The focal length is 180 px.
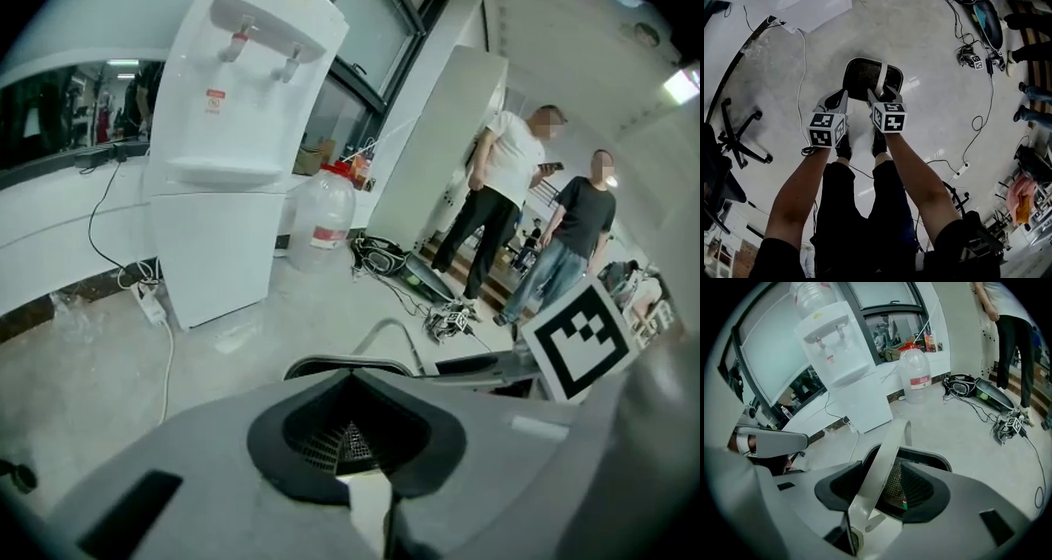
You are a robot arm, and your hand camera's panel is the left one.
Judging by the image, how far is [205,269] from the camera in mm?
366

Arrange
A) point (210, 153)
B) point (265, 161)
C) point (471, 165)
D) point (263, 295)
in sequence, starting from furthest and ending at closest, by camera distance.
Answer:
point (471, 165) → point (263, 295) → point (265, 161) → point (210, 153)

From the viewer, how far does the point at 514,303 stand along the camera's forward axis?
1289mm

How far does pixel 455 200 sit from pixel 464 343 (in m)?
1.332

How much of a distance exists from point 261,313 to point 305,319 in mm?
162

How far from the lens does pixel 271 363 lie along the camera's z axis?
1.569 feet

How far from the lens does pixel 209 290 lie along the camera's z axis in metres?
0.407

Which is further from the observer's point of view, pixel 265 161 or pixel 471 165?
pixel 471 165

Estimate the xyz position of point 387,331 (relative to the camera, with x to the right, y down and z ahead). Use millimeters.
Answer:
(167, 231, 772)

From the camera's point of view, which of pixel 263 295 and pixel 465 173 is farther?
pixel 465 173

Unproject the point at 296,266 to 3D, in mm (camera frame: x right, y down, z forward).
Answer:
(-261, -68, 864)

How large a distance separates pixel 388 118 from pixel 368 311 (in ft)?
4.882

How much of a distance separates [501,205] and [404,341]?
1.105 metres

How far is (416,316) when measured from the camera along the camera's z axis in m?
0.950

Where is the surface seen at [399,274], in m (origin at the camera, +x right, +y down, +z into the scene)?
(0.327, -0.036, 1.165)

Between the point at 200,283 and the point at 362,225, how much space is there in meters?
1.301

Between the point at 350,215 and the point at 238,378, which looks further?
the point at 350,215

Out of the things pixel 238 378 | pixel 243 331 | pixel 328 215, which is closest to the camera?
pixel 238 378

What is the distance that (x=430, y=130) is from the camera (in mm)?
1021

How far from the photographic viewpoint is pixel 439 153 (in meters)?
1.045

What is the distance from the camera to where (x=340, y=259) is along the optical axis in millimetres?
1125

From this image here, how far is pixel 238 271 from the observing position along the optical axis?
455 millimetres

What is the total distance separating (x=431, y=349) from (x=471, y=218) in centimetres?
92.2
